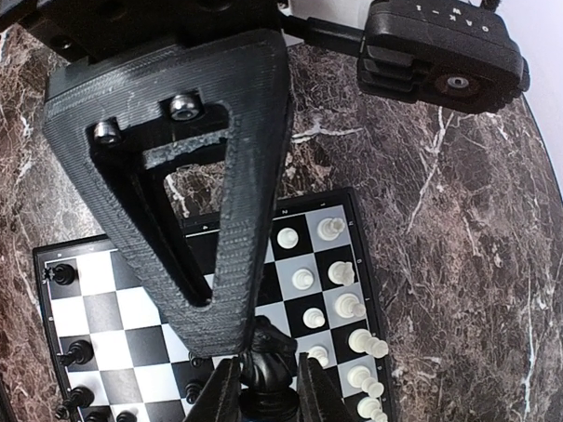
### I want the depth gap: how far behind point column 169, row 72 is point column 326, row 97? Round it.
About 0.23 m.

